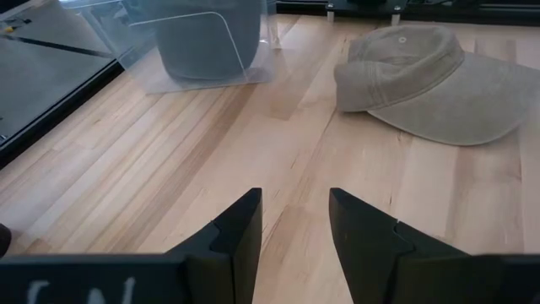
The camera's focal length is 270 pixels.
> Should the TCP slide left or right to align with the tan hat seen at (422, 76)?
right
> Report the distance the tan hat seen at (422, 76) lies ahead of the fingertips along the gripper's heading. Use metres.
0.215
